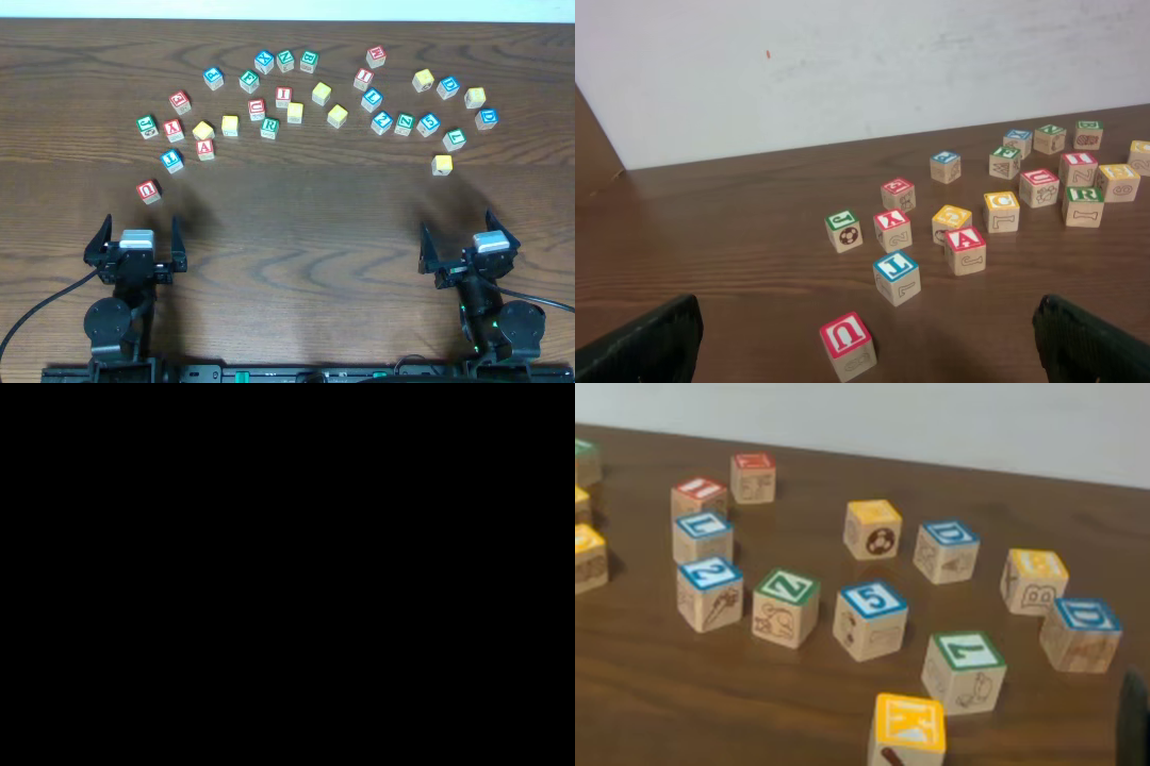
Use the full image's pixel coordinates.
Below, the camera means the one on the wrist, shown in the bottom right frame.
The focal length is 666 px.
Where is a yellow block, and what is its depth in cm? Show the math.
Location: (909, 740)
Endpoints: (871, 740), (945, 751)
Size in the image = √((945 − 871)² + (751 − 740)²) = 75 px
Real size ≈ 3.2 cm
Distance = focal length × real size / size in the image = 666 × 3.2 / 75 = 28.4 cm
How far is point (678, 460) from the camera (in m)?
0.589
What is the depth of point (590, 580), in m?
0.413
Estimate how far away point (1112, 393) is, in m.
0.554
